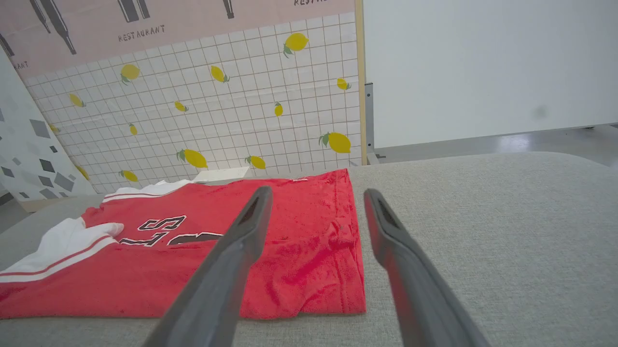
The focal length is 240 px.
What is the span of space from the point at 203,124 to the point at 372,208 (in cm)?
93.9

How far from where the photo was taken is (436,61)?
2.878 ft

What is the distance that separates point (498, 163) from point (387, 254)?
381 mm

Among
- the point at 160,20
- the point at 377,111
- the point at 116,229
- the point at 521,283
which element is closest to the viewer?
the point at 521,283

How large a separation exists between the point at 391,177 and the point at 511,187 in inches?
5.77

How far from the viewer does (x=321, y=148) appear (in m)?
0.919

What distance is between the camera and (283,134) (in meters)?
0.904

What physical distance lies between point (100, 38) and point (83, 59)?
4.53 inches

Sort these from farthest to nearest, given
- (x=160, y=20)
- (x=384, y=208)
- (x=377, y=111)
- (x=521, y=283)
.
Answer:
(x=377, y=111) → (x=160, y=20) → (x=521, y=283) → (x=384, y=208)

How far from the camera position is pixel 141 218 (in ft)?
1.140

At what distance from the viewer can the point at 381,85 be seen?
933mm

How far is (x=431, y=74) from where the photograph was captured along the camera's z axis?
0.901m

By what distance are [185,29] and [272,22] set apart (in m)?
0.284

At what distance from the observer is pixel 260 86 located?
825mm

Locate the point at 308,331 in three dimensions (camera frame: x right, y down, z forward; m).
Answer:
(0.000, 0.122, 0.181)

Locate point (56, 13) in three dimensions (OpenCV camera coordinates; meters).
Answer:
(-0.841, -0.532, 0.735)

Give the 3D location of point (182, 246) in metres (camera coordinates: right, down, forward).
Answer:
(-0.147, 0.086, 0.275)

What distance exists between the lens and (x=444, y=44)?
0.847 m

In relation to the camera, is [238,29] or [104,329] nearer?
[104,329]

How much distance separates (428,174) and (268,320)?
289mm

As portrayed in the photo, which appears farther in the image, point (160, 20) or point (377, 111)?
point (377, 111)

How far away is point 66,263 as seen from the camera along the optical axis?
27.1 cm

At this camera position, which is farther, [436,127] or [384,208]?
[436,127]
